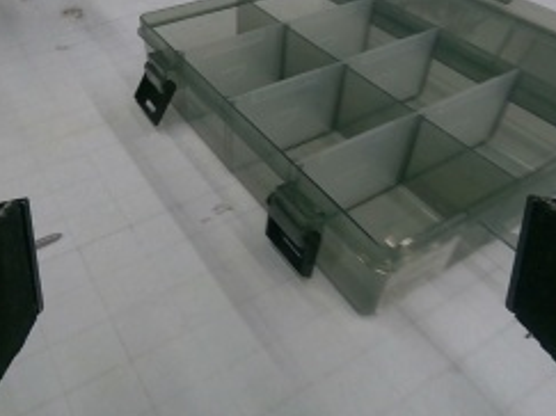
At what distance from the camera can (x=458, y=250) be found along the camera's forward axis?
195 mm

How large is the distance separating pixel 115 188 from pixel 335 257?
0.361 feet

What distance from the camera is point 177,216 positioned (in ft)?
0.721

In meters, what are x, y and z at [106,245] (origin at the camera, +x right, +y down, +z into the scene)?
(-0.073, 0.016, 0.205)

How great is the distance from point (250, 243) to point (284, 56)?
12.0 centimetres

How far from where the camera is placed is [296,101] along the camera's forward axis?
0.236 meters

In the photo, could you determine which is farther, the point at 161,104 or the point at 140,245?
the point at 161,104

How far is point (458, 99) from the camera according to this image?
0.734 feet

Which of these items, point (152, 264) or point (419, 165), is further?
point (419, 165)

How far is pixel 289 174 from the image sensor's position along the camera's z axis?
0.610 feet

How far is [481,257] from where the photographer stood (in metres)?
0.214

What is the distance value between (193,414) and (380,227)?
110 mm

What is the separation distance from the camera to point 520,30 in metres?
0.352

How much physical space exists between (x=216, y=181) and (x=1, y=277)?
167 mm

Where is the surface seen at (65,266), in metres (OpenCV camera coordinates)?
(-0.088, 0.024, 0.196)

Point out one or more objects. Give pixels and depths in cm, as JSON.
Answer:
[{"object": "screw", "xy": [46, 238], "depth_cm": 20.6}]

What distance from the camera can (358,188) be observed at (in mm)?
220

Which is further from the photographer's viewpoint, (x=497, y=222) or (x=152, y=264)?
(x=152, y=264)
